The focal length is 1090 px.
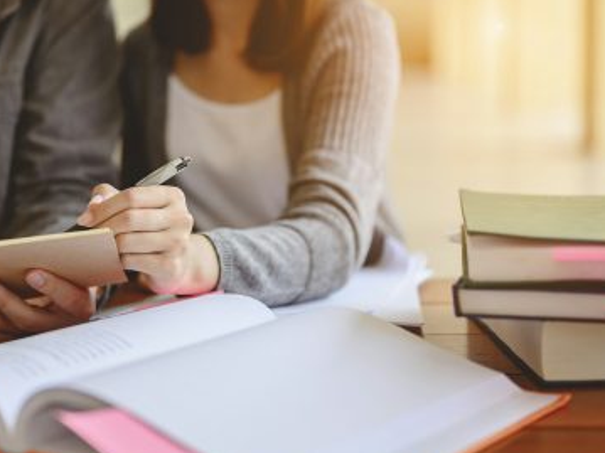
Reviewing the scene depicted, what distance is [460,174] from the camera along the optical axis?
5939 mm

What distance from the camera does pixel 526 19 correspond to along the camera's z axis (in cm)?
1118

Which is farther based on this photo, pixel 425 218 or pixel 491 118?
pixel 491 118

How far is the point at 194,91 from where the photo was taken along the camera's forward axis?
164 centimetres

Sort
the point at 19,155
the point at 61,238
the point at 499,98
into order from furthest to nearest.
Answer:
1. the point at 499,98
2. the point at 19,155
3. the point at 61,238

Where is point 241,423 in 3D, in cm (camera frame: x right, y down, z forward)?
(-4, 11, 64)

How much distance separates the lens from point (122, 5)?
7684 mm

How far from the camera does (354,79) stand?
55.6 inches

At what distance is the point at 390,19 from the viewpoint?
1506 mm

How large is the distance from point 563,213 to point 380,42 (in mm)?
628

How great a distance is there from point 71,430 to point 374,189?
728 millimetres

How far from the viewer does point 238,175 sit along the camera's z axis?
164 cm

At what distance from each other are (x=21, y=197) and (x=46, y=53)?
199mm

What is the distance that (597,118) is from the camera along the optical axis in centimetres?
733

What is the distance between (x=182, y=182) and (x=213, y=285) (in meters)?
0.59

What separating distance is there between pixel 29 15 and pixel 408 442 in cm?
98

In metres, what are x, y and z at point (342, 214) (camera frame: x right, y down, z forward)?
(0.05, -0.01, 1.26)

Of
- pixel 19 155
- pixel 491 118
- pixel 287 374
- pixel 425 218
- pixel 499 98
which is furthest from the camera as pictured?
pixel 499 98

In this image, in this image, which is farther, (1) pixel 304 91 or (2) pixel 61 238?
(1) pixel 304 91

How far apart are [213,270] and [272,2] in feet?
1.87

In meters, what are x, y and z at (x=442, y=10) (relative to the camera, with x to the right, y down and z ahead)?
(3.01, -4.64, 23.44)

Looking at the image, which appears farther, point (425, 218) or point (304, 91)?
point (425, 218)

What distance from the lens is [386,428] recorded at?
26.0 inches
